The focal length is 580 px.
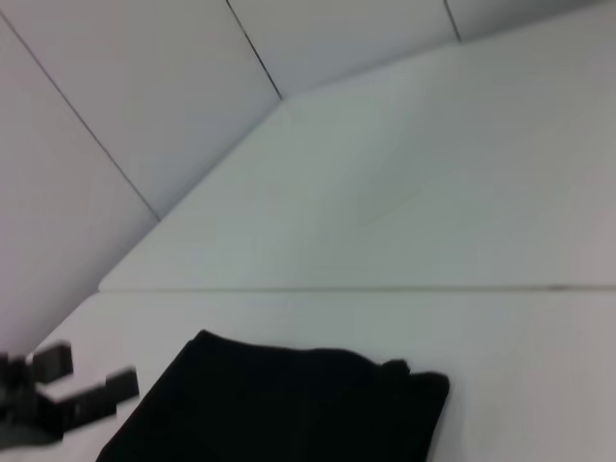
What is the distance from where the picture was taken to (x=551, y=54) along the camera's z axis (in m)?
0.75

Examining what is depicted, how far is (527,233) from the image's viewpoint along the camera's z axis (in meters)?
0.48

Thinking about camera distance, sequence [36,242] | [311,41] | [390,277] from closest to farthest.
[390,277] < [36,242] < [311,41]

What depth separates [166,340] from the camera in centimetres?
64.8

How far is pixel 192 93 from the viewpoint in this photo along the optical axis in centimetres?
107.5

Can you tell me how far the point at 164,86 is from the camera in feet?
3.38

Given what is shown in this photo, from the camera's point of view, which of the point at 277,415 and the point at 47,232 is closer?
the point at 277,415

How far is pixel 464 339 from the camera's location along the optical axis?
422mm

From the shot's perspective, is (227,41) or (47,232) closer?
(47,232)

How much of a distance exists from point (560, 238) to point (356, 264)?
0.632ft

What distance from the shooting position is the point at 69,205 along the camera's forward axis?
3.001 feet

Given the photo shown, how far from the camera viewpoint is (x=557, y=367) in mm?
365

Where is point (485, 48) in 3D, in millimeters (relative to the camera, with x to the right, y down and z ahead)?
(260, -278, 891)

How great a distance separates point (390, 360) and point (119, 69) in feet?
2.45

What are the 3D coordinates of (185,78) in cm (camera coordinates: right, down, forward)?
(-23.3, -27.9, 106.2)

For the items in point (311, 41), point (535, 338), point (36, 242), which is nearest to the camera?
point (535, 338)

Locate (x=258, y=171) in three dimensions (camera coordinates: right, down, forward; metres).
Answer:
(-0.091, -0.099, 0.951)

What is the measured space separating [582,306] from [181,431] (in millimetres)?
333

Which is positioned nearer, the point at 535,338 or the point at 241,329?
the point at 535,338

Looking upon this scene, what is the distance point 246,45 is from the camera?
1.16 meters

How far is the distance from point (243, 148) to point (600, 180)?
2.376 feet

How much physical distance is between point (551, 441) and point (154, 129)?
2.803 feet

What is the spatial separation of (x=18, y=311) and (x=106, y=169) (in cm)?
25.5
